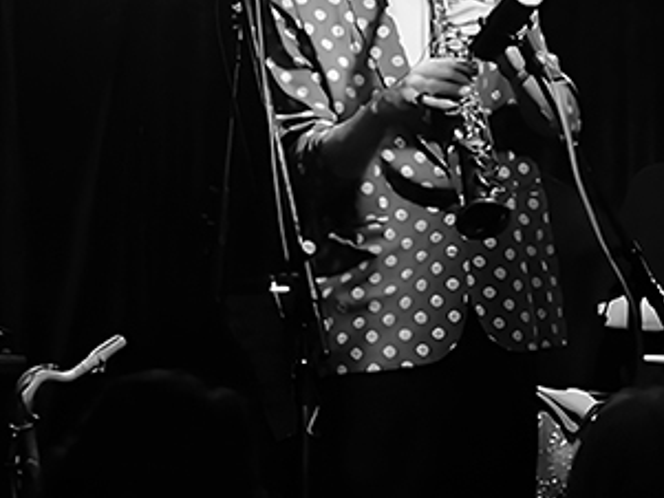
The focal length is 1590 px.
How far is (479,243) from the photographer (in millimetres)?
3140

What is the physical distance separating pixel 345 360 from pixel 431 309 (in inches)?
7.7

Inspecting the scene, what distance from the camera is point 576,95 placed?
3.77m

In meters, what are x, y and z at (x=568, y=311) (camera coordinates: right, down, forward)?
(0.56, 0.15, 3.86)

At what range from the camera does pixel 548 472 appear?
3.67m

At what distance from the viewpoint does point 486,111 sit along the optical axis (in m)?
3.30

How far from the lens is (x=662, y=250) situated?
3908mm

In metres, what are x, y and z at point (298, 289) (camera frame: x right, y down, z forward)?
(-0.06, 0.08, 3.03)

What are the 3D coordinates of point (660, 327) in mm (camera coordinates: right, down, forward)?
(781, 183, 3903)

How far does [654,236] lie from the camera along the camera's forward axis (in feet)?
12.9

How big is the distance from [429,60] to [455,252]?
38 cm

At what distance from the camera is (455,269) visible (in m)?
3.13

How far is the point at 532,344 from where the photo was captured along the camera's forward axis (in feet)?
10.4

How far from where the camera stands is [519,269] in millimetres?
3179
